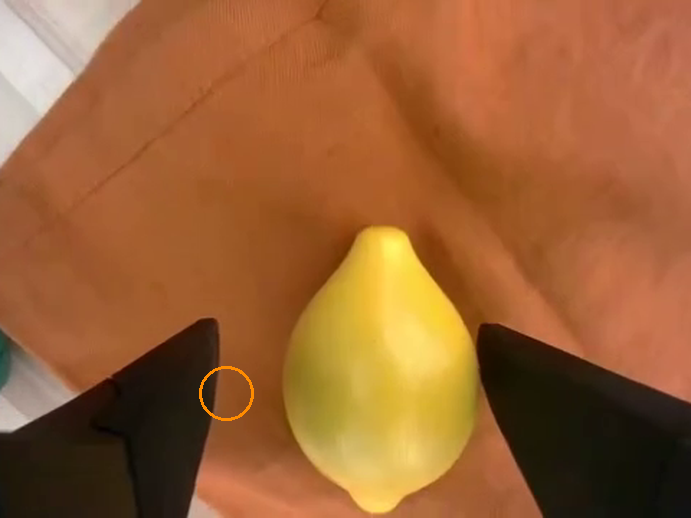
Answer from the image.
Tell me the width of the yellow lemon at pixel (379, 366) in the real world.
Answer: ~1.9 inches.
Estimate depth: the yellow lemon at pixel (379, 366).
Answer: ~3.9 inches.
